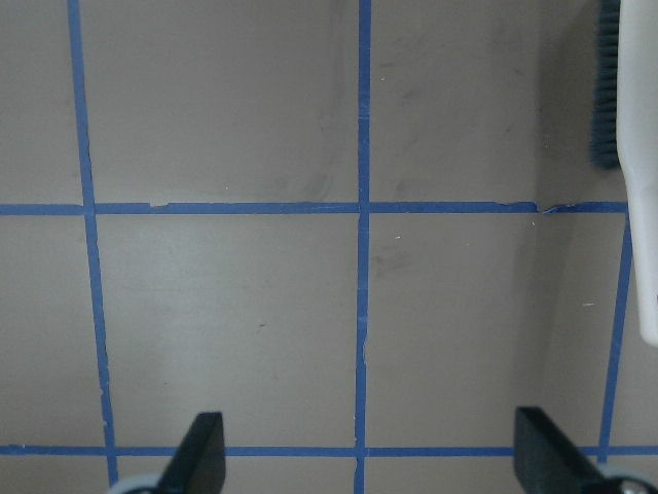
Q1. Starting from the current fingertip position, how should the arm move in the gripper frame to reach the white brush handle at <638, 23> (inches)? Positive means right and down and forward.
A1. +8.3, -8.0, +7.9

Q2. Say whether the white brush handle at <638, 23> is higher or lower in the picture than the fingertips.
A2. higher

